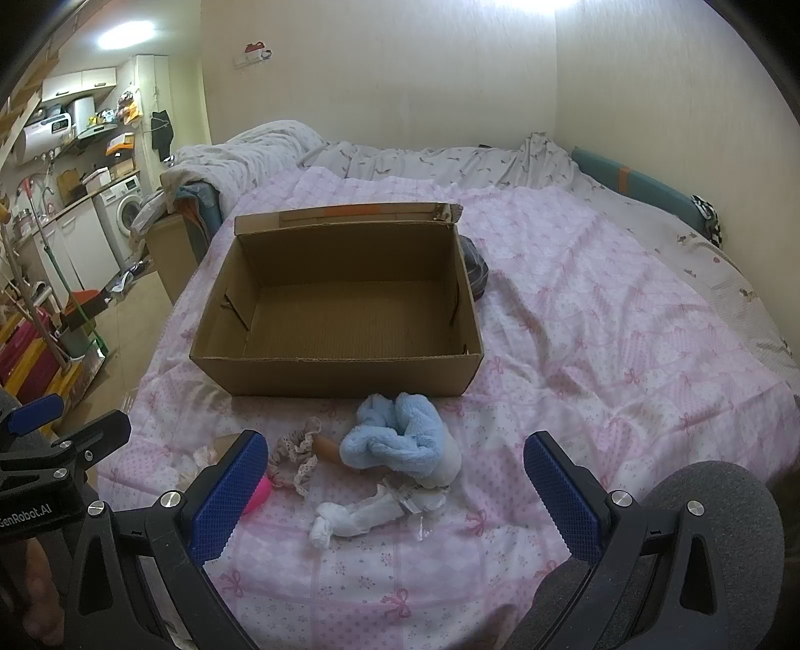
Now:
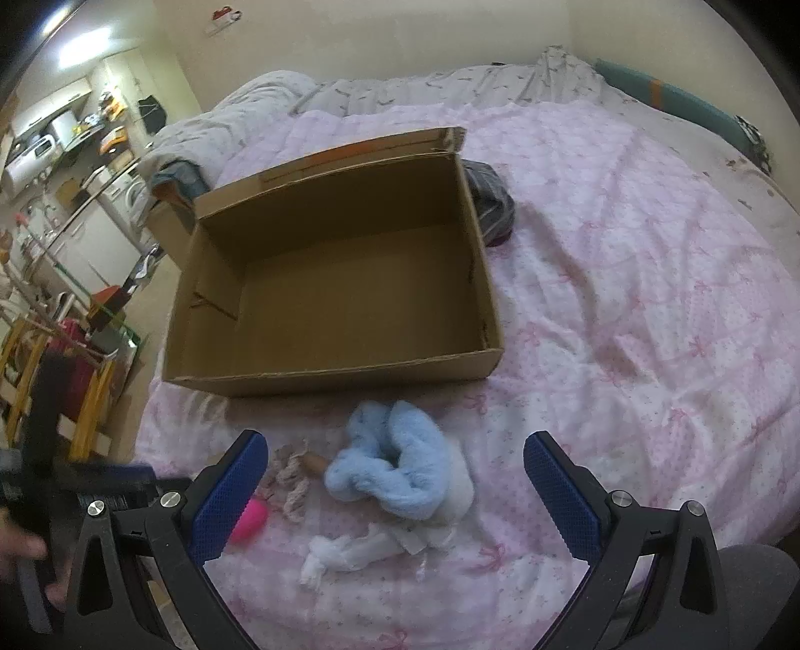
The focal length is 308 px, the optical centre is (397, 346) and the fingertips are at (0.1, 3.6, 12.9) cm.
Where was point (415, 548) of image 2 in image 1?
[415, 509]
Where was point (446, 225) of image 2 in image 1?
[433, 281]
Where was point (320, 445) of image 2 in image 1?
[327, 433]
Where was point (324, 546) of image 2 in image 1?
[334, 509]
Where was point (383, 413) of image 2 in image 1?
[388, 403]
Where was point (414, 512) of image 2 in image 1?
[420, 466]
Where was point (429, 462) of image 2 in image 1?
[431, 428]
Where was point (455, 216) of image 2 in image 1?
[444, 273]
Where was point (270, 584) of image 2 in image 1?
[271, 553]
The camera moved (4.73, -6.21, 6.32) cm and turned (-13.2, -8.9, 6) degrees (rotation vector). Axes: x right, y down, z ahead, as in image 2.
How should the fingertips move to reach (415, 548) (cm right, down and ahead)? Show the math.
Same point in image 1: (415, 509)
Lens distortion: too large to triangulate
Estimated depth ~ 17.5 cm
Right of the camera ~ 1.2 cm
Down from the camera ~ 13.6 cm
Offset = (right, down, depth) - fingertips = (1.2, 13.6, 17.5) - (0.1, 3.6, 12.9) = (1.1, 10.0, 4.6) cm
If I closed now, would that point be between the fingertips? no
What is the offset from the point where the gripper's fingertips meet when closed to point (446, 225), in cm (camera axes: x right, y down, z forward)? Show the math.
Same point in image 1: (433, 281)
Lens distortion: too large to triangulate
Estimated depth ~ 32.0 cm
Right of the camera ~ 5.5 cm
Down from the camera ~ -13.5 cm
Offset = (right, down, depth) - fingertips = (5.5, -13.5, 32.0) - (0.1, 3.6, 12.9) = (5.4, -17.1, 19.1) cm
If I closed now, would that point be between the fingertips? no
